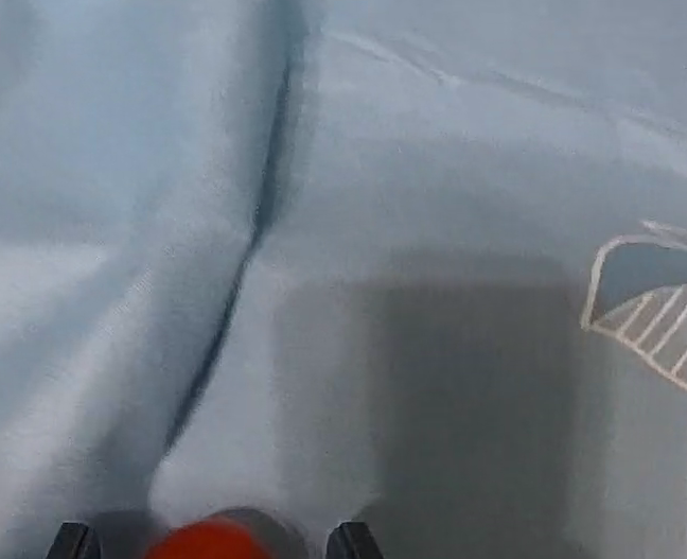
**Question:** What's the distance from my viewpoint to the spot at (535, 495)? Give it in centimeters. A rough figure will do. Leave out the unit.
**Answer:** 13

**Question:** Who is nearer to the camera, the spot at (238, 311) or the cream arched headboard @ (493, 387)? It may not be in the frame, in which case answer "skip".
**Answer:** skip

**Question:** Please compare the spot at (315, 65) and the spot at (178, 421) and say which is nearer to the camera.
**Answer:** spot at (178, 421)

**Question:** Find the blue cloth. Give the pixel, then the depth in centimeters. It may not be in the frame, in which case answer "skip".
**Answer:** (109, 123), 17 centimetres

